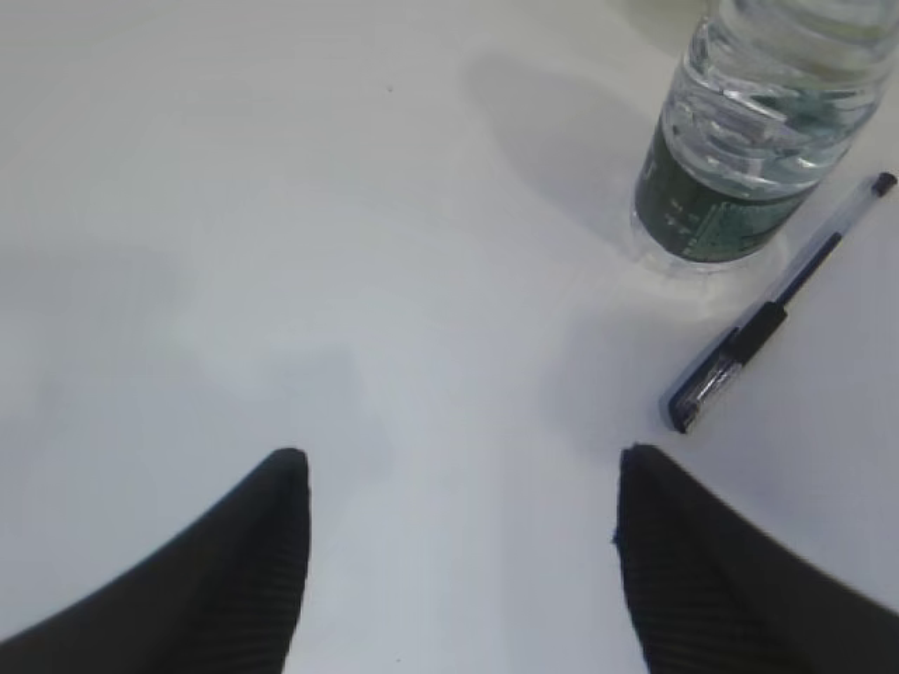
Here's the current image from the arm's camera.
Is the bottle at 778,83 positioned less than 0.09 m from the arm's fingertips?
Nope.
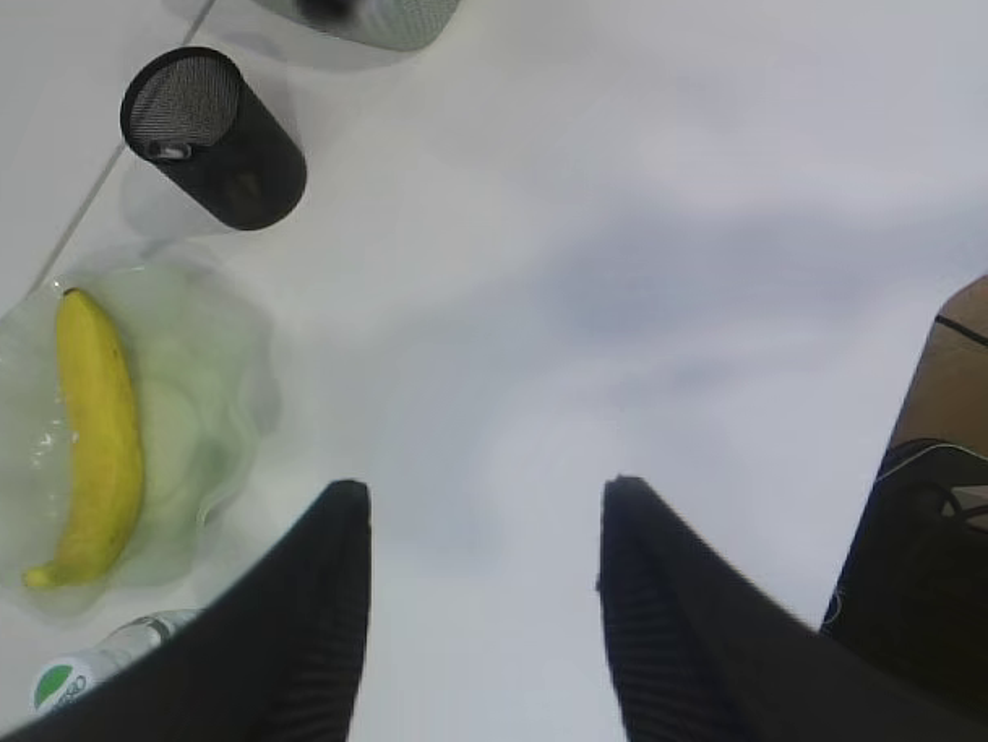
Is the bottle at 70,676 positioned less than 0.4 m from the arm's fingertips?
Yep.
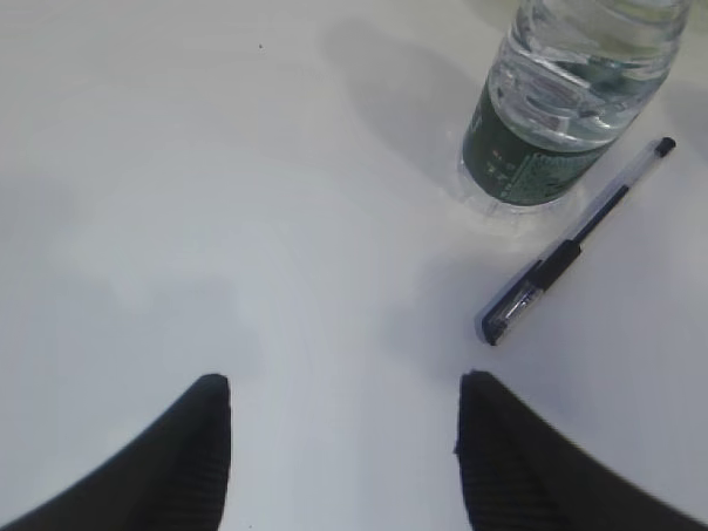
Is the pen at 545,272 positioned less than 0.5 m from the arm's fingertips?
Yep.
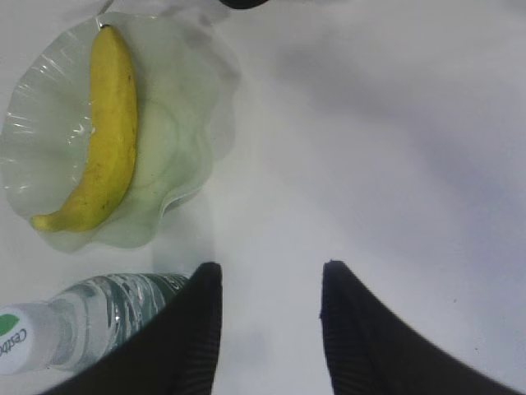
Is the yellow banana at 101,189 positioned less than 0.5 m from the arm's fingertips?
Yep.
